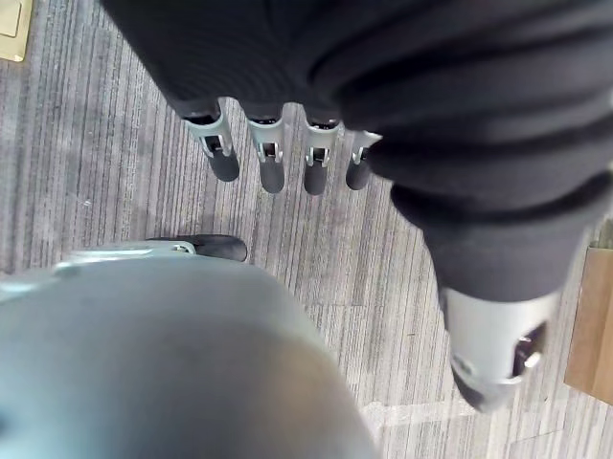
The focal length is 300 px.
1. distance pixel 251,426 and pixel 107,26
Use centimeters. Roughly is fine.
The real-world distance between pixel 251,426 and pixel 107,26 is approximately 61 cm.
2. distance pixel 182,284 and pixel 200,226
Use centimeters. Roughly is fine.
The real-world distance between pixel 182,284 and pixel 200,226 is approximately 36 cm.
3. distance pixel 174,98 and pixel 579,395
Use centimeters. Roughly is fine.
The real-world distance between pixel 174,98 and pixel 579,395 is approximately 125 cm.
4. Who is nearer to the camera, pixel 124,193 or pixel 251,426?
Weighing pixel 124,193 against pixel 251,426 for camera distance, the nearer is pixel 251,426.
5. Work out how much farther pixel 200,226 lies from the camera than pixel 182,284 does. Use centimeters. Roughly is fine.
Relative to pixel 182,284, pixel 200,226 is further back by 34 cm.
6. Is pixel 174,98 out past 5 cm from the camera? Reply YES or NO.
YES
